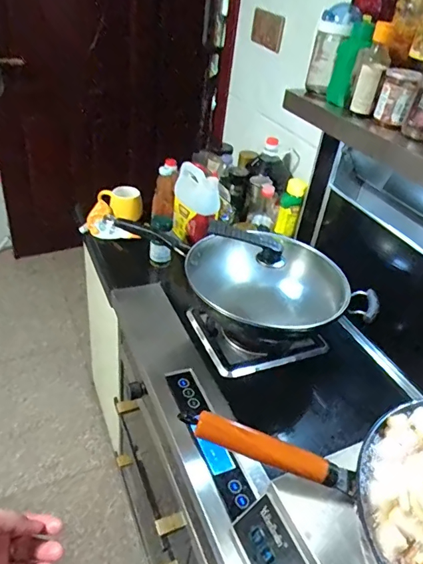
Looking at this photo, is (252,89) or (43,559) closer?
(43,559)

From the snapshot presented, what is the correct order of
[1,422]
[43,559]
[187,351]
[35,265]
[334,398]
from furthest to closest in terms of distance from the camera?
[35,265]
[1,422]
[187,351]
[334,398]
[43,559]

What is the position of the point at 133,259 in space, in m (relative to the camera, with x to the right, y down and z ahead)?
(-0.218, -0.064, 1.250)

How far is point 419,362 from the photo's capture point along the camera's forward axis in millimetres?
999

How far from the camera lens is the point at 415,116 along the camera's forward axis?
701 millimetres

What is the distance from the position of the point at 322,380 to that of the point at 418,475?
1.422 ft

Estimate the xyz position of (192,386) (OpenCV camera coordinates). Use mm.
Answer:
(-36, 199, 858)

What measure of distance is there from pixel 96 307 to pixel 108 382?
30.7 centimetres

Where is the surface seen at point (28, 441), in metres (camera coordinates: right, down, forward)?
(-0.639, 0.558, 1.571)

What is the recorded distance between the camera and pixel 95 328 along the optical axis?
4.652 ft

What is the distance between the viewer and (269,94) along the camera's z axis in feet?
4.522

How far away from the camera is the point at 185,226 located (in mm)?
1161

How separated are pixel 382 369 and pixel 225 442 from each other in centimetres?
55.5

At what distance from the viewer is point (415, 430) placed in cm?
57.2

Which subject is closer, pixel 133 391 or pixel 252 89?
pixel 133 391

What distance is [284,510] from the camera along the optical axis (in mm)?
549

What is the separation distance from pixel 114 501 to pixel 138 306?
2.388ft

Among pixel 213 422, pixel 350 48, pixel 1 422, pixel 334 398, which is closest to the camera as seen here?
pixel 213 422

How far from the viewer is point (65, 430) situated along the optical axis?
1.610 metres

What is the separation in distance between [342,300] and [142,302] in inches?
18.76

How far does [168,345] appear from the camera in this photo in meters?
1.129

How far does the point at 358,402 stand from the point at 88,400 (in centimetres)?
112.7

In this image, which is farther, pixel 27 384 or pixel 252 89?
pixel 27 384
